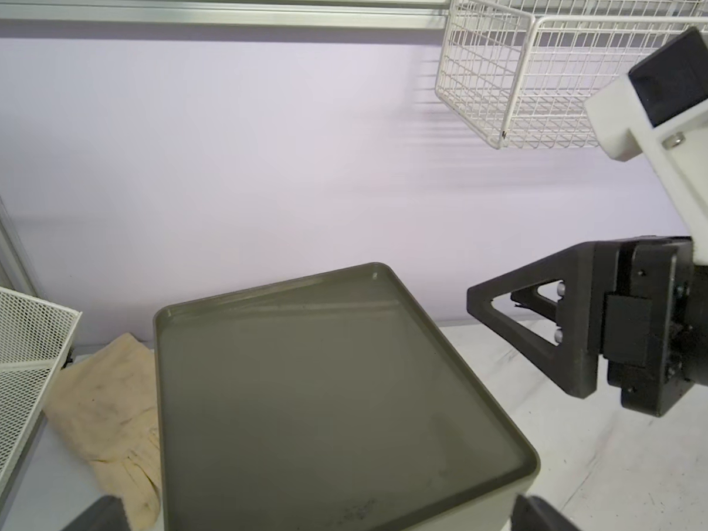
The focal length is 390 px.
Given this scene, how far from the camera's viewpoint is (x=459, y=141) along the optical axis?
0.50m

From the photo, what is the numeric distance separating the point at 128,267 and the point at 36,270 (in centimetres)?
11.6

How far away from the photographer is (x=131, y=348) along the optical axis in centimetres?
52.4

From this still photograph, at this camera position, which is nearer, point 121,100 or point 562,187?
point 121,100

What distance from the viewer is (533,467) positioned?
221 mm

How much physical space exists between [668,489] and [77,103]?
2.429 ft

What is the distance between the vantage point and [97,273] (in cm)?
50.2

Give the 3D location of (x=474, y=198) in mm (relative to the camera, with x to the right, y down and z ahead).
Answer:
(158, -82, 552)

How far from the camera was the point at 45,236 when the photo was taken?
0.46m

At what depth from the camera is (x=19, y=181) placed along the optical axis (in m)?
0.42

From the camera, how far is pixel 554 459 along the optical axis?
464mm

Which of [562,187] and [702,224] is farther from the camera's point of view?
[562,187]

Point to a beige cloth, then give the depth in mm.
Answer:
(111, 412), 444 mm

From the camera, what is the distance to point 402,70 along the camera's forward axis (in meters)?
0.44

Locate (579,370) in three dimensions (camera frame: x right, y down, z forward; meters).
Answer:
(0.102, 0.046, 0.187)

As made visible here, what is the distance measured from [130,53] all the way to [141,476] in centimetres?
40.2

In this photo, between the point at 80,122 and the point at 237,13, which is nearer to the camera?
the point at 237,13

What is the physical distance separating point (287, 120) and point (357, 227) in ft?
0.53
